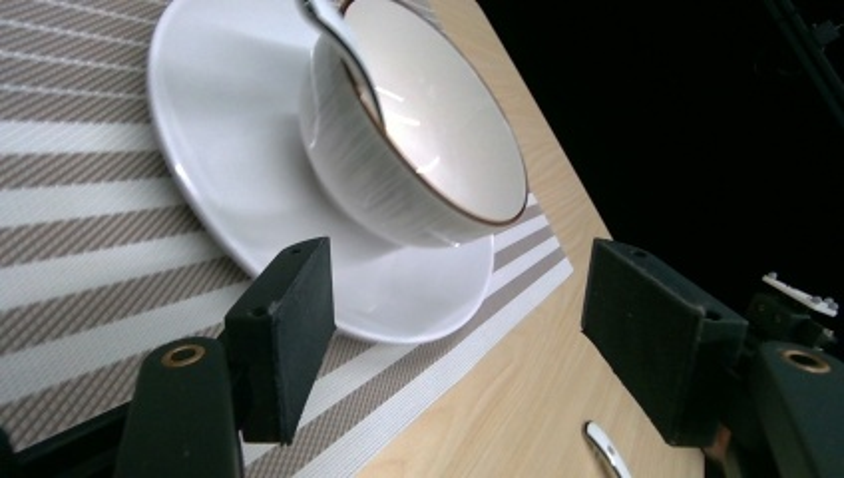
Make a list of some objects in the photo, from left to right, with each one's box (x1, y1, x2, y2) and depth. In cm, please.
striped placemat: [0, 0, 571, 476], 13.0 cm
white plate: [147, 0, 494, 343], 18.9 cm
white bowl: [299, 0, 528, 247], 23.2 cm
metal utensil handle: [583, 420, 631, 478], 28.8 cm

